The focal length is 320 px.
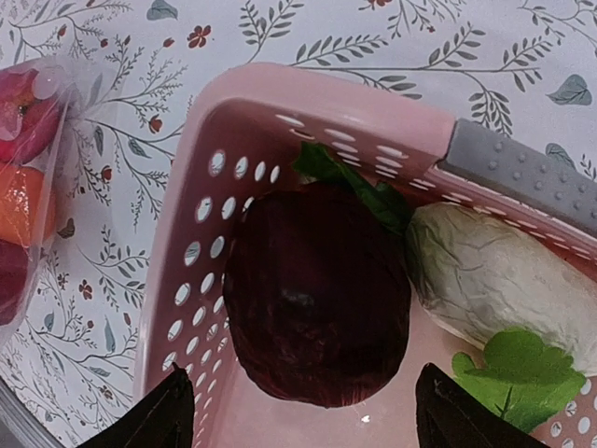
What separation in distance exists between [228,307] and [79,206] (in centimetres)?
17.0

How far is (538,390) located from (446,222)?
8.4cm

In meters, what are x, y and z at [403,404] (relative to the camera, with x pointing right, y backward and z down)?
(0.058, -0.151, 0.101)

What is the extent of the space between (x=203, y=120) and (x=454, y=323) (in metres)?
0.110

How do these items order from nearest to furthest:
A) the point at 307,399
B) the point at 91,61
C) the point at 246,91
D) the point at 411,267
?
1. the point at 246,91
2. the point at 307,399
3. the point at 411,267
4. the point at 91,61

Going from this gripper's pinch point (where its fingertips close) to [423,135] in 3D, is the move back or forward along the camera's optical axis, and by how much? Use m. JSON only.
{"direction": "back", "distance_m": 0.029}

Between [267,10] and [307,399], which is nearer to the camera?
[307,399]

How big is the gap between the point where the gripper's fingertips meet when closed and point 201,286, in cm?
5.0

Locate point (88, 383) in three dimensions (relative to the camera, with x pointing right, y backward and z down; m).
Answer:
(-0.193, -0.220, 0.147)

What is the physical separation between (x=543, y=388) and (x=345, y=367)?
91mm

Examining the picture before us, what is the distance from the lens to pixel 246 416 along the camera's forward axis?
175 millimetres

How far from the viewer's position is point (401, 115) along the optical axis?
0.065 m

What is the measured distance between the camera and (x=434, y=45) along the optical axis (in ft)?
0.440

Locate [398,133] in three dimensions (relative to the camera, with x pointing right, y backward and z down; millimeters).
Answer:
(22, -66, -19)

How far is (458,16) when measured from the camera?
0.422 ft

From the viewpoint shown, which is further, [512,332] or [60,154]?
[60,154]

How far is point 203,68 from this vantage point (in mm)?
165

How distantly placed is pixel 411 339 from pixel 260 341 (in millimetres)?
91

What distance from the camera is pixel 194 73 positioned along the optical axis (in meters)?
0.167

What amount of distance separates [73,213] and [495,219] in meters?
0.266

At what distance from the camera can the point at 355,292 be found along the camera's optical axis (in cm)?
9.2

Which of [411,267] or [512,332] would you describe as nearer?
[512,332]

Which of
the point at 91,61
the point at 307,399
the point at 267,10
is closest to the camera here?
the point at 307,399

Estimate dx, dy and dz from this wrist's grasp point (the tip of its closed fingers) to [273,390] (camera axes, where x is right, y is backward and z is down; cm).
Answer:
(-1.1, -1.1, 0.9)

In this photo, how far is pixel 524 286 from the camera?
90mm

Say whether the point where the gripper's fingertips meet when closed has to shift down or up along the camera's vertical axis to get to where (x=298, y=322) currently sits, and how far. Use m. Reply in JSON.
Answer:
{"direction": "up", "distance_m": 0.024}

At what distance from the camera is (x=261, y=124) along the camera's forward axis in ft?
0.317
